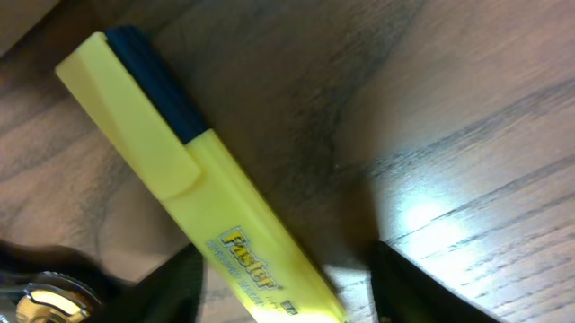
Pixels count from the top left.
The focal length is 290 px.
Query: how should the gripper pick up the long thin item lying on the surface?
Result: grip it gently across its narrow width near the middle, then lift it straight up.
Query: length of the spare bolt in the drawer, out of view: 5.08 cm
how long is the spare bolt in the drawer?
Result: the spare bolt is 5.08 cm long.
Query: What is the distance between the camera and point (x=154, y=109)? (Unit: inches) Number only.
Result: 3.1
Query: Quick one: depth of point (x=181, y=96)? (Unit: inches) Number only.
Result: 3.2
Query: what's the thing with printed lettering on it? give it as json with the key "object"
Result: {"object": "flat yellow stick-shaped item with a dark blue part, maybe a highlighter"}
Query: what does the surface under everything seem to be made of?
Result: wood, with a shiny finish
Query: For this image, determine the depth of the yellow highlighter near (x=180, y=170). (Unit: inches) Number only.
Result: 3.2
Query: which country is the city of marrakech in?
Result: morocco
